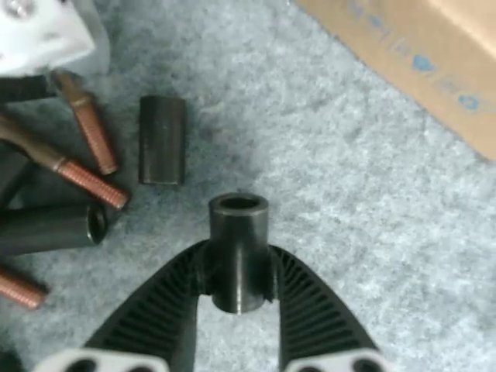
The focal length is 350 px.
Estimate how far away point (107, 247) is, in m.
0.14
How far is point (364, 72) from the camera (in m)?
0.15
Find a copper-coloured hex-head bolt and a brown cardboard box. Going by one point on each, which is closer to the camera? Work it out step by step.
Copper-coloured hex-head bolt: at (81, 102), depth ≈ 13.6 cm
Brown cardboard box: at (432, 46), depth ≈ 11.4 cm
Compare the depths: 11.4 < 13.6
Closer: brown cardboard box
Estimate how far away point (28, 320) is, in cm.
14.0
